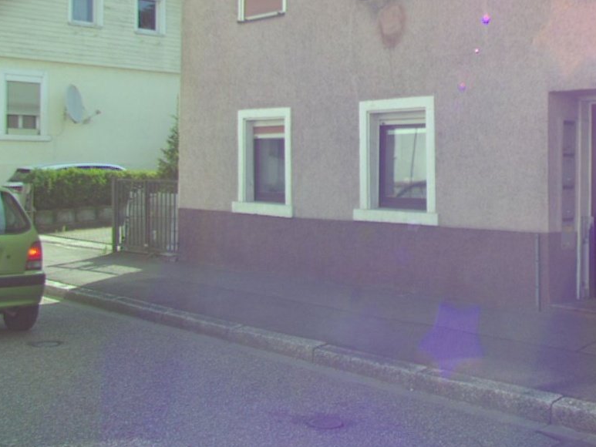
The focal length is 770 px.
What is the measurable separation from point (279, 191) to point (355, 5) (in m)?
3.23

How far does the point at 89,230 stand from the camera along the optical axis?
61.5 ft

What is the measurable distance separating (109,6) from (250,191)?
44.5 ft

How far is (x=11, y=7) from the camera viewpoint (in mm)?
21317

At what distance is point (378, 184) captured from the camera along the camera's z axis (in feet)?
31.3

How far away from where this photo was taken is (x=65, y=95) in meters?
22.3

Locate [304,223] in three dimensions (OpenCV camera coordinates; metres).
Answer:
(0.11, -0.01, 10.44)

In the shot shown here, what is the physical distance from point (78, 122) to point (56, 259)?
15426mm

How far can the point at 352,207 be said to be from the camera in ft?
31.9

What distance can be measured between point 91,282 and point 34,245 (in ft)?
11.9

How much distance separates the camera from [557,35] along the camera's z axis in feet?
23.9

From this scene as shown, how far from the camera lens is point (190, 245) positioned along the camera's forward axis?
12500mm

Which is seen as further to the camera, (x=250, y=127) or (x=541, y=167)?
(x=250, y=127)

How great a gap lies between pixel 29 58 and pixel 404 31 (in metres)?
15.5

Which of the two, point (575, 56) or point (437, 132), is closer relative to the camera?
point (575, 56)

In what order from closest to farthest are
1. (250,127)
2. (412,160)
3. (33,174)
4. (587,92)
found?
(587,92)
(412,160)
(250,127)
(33,174)

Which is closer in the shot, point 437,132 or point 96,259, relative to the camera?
point 437,132

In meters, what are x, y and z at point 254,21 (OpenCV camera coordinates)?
(-0.61, -2.80, 11.04)

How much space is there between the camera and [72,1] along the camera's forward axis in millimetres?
22380

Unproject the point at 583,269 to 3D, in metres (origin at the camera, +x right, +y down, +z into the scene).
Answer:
(2.97, 0.48, 7.74)

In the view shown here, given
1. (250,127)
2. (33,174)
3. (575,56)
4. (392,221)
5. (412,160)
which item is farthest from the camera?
(33,174)

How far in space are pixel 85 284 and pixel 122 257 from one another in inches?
107

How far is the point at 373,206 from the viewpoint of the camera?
31.2ft
